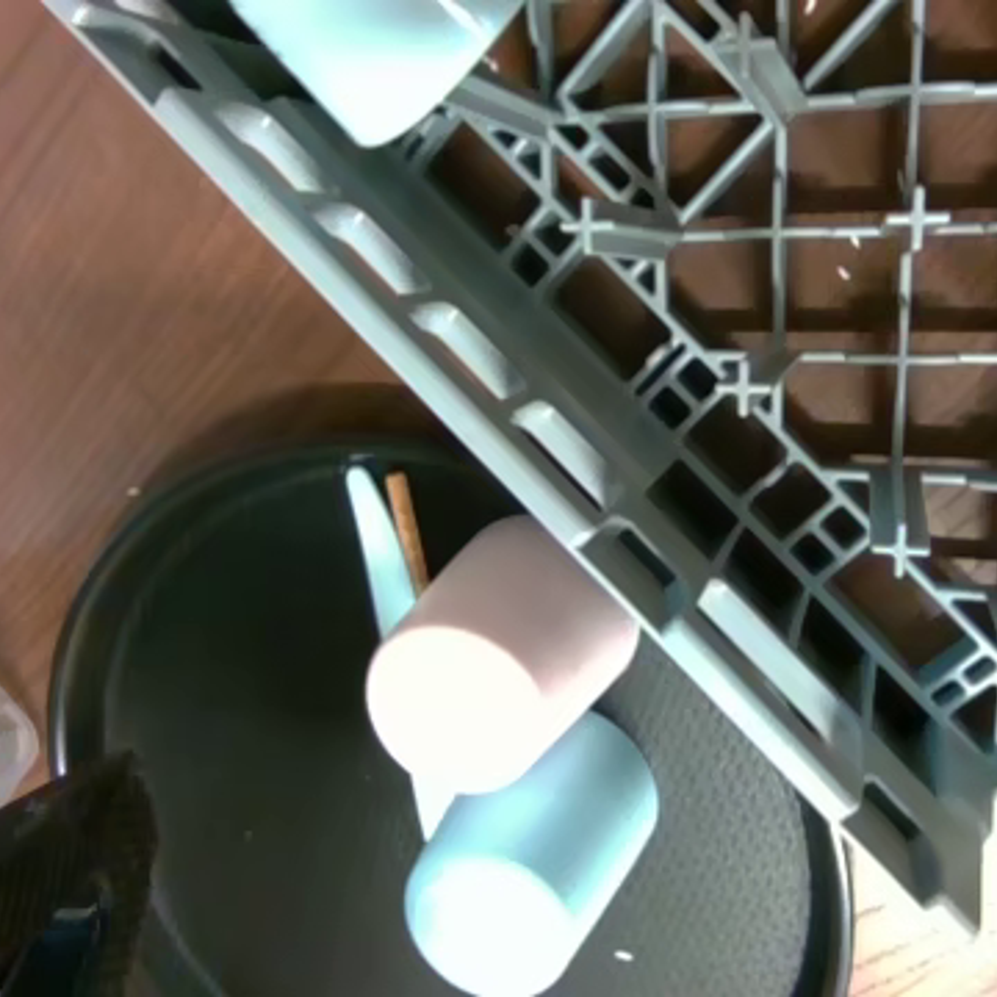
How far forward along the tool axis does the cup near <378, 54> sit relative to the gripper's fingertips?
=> 15.6 centimeters.
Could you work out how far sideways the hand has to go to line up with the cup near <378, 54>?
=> 5.5 centimeters to the left.
